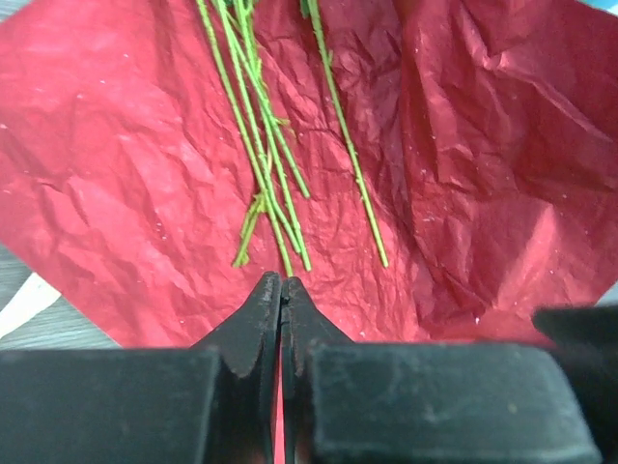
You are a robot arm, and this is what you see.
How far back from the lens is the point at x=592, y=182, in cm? 31.8
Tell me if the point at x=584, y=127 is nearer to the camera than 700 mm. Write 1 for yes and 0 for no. 1
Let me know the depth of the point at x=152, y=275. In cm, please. 30.5
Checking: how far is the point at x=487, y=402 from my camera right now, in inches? 1.3
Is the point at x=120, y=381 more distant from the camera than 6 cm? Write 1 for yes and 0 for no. 0
